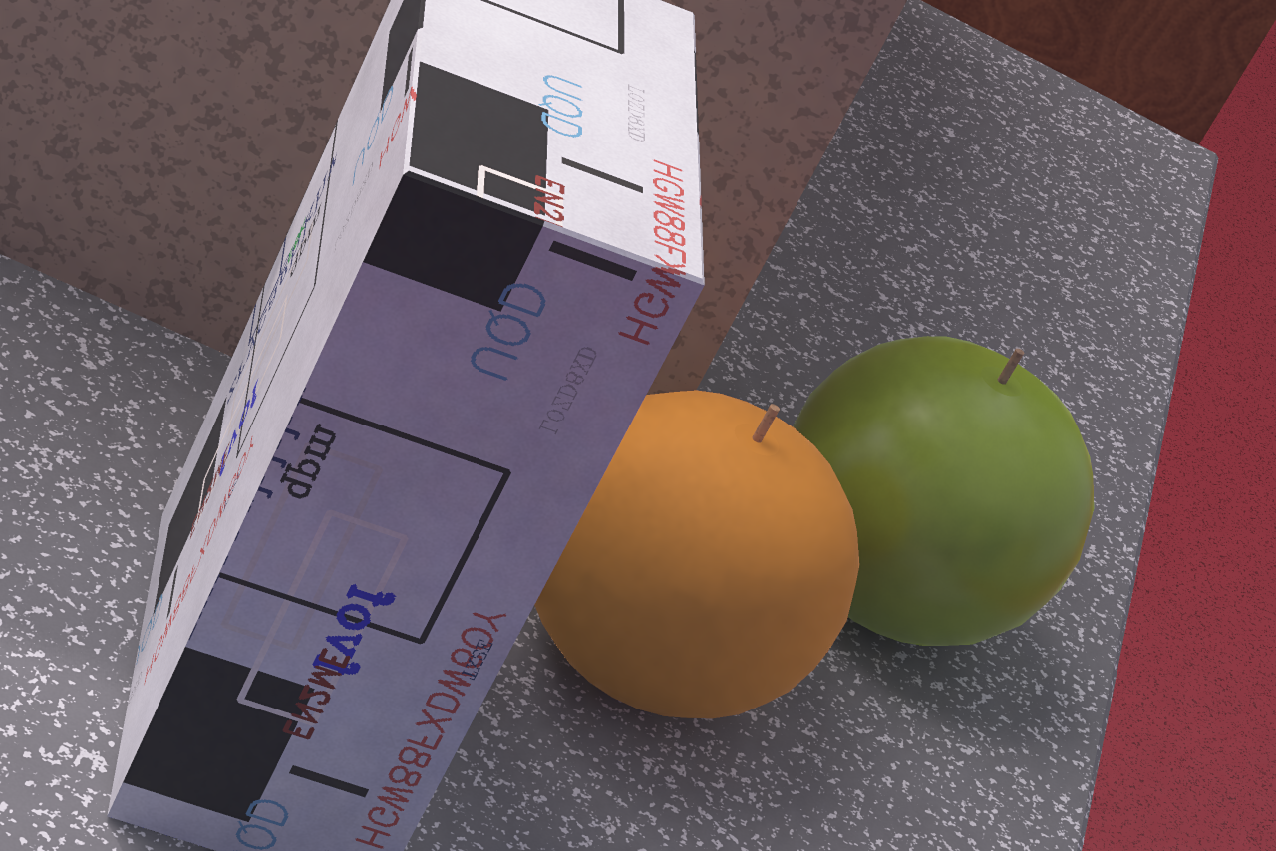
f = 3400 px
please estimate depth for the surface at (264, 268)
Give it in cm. 87.0 cm, roughly.
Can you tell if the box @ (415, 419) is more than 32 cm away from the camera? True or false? True
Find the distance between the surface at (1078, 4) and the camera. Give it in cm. Its depth is about 137.0 cm.
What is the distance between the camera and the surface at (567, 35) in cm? That's 70.9 cm.
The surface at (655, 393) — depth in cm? 87.4 cm or so.
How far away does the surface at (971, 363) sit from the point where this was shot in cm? Roughly 88.4 cm from the viewpoint.
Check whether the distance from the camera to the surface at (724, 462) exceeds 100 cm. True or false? False
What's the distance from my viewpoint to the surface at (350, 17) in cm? That's 82.9 cm.
